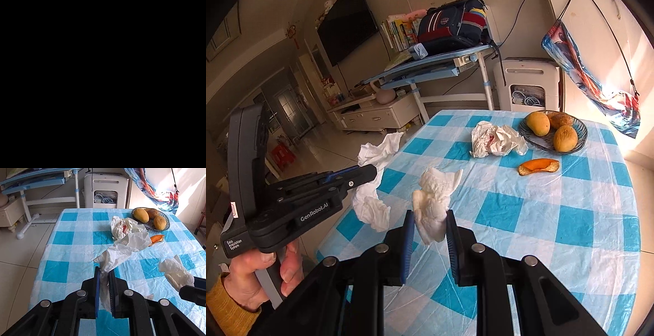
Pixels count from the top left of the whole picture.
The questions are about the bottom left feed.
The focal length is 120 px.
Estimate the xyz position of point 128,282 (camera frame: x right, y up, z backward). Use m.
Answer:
(0.052, -0.064, -0.233)

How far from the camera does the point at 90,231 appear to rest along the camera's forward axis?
343 mm

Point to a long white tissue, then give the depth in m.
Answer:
[122, 248], 0.122 m

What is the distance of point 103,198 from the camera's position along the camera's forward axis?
3.080ft

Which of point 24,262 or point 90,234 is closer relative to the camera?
point 90,234

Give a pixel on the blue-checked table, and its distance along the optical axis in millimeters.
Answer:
(72,253), 280 millimeters

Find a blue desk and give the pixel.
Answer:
[42, 177]

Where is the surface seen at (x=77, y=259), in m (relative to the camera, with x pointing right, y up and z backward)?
(-0.059, -0.018, -0.269)

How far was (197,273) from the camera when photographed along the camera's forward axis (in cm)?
23.5

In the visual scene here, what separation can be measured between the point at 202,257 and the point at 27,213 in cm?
140.9

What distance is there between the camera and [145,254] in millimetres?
288

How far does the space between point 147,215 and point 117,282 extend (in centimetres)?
35.4

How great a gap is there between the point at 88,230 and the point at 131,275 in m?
0.187

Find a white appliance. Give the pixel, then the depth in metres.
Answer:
(105, 190), 0.883 metres

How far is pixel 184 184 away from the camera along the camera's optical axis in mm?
751

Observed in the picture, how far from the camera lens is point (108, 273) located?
0.347 ft

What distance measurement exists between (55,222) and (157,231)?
105.1 cm

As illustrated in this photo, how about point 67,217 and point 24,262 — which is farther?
point 24,262

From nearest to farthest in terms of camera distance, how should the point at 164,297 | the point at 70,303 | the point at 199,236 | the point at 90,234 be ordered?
the point at 70,303
the point at 164,297
the point at 90,234
the point at 199,236

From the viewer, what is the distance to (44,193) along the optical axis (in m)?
1.049

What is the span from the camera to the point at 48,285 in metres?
0.216
